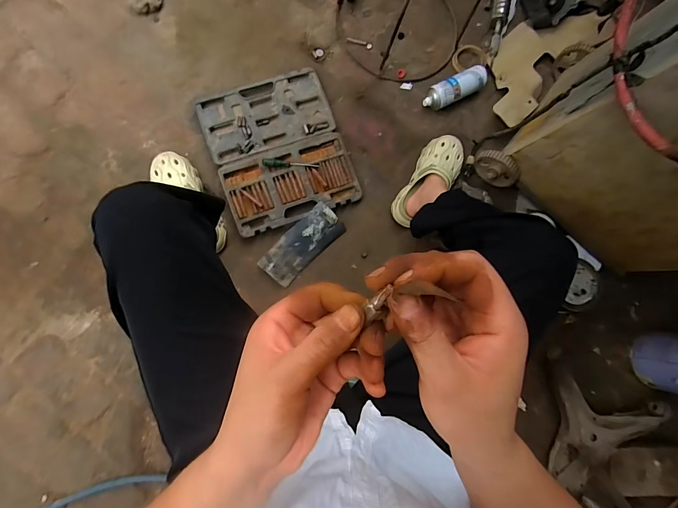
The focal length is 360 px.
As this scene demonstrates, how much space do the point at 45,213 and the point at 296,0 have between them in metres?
0.877

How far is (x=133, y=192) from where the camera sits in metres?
0.441

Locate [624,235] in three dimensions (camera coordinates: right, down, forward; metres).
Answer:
(0.696, -0.045, 0.869)

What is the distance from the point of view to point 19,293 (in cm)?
86.1

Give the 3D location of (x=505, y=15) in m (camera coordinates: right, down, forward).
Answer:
(0.479, -0.687, 1.029)

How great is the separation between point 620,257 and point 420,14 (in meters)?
0.873

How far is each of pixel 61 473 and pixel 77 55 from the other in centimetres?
103.0

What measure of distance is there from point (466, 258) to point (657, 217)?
2.762 feet

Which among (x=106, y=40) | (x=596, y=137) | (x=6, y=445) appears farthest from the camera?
(x=106, y=40)

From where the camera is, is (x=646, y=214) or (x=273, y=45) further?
(x=273, y=45)

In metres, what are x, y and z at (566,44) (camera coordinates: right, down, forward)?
(0.673, -0.621, 1.054)

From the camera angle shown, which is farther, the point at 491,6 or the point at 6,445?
the point at 491,6

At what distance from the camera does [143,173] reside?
91.0cm

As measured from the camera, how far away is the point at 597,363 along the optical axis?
996 mm

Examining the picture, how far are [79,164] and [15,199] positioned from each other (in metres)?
0.168

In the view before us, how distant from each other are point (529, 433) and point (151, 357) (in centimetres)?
95.9

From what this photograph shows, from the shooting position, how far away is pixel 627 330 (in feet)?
3.381

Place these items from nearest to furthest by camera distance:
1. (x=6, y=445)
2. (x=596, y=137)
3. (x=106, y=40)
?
(x=596, y=137) < (x=6, y=445) < (x=106, y=40)

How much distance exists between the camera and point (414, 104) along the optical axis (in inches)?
39.66

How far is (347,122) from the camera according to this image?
3.240ft

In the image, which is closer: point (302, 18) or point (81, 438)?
point (81, 438)

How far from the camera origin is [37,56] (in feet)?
3.030

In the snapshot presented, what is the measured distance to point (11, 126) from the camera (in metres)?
0.902
